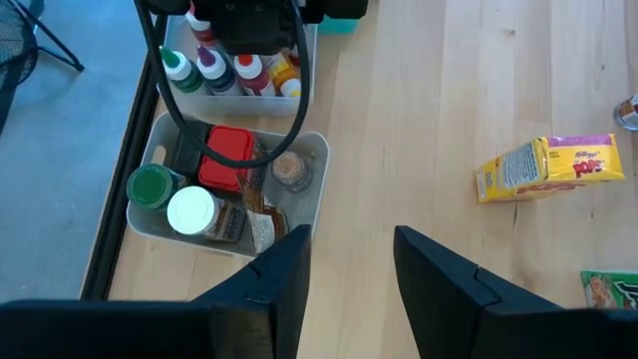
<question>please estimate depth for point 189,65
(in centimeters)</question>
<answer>34.9</answer>
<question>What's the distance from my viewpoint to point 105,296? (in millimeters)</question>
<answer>386</answer>
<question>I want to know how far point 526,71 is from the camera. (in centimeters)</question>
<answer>42.5</answer>
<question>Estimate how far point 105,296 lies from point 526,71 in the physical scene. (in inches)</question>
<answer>23.9</answer>
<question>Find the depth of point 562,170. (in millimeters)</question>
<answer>270</answer>
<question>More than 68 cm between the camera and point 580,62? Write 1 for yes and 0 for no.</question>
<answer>0</answer>
